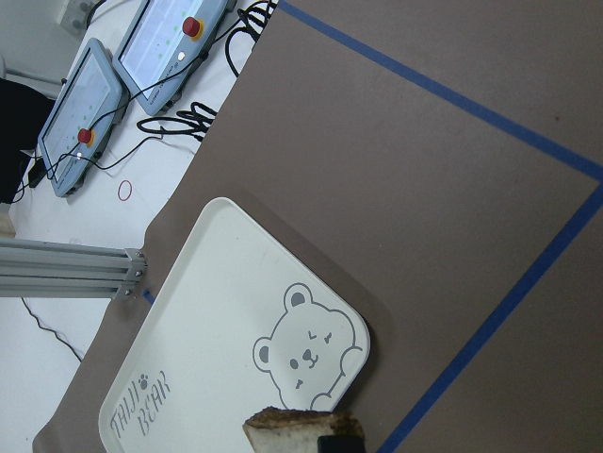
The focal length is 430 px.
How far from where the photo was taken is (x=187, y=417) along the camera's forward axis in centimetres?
49.3

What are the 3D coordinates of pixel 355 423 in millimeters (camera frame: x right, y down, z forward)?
(18, 66, 145)

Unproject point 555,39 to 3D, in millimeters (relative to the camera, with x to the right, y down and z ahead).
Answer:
(194, -142, 332)

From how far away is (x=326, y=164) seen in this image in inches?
17.26

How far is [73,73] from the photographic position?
97.5 centimetres

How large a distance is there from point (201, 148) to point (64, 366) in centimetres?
54.8

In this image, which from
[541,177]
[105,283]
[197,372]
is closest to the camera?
[541,177]

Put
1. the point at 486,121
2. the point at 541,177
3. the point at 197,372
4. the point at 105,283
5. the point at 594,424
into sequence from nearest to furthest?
the point at 594,424, the point at 541,177, the point at 486,121, the point at 197,372, the point at 105,283

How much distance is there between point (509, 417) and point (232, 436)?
10.81 inches

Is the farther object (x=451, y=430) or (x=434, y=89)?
(x=434, y=89)

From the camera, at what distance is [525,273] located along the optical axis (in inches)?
12.53

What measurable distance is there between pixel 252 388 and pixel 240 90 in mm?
344

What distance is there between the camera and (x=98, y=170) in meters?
0.894

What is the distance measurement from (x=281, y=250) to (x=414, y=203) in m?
0.148

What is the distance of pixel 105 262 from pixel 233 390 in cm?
23.0

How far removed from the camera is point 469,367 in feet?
1.083

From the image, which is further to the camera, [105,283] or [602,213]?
[105,283]

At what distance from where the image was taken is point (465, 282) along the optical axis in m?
0.341

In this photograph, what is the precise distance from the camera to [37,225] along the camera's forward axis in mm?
1016

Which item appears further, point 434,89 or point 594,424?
point 434,89

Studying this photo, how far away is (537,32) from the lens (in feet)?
1.116

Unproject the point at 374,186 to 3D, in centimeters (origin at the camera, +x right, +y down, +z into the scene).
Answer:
(6.7, -3.6, 40.2)

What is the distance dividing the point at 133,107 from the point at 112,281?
430 millimetres
